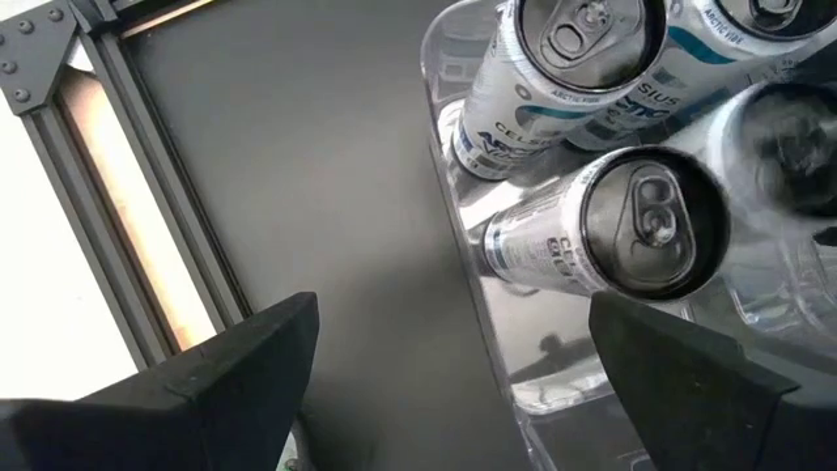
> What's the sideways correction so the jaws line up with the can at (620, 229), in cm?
right: 5.8
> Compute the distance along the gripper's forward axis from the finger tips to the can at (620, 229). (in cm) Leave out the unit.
4.2
